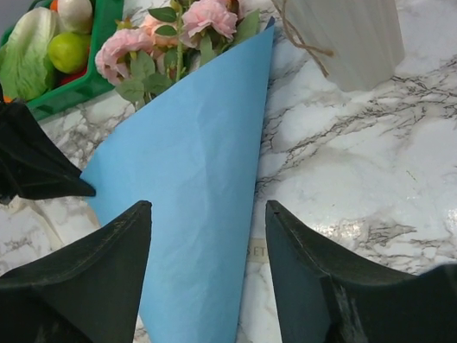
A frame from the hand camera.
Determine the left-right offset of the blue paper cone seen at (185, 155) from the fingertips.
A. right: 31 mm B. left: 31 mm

B

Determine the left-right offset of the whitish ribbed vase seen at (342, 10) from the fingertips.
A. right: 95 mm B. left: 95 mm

A

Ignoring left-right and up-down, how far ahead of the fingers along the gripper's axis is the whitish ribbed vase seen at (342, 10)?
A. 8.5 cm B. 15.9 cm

B

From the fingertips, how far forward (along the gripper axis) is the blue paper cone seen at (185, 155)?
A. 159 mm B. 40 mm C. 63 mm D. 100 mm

A

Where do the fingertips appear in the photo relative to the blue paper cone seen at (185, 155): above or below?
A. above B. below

B

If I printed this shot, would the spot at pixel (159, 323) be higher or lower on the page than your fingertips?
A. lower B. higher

A

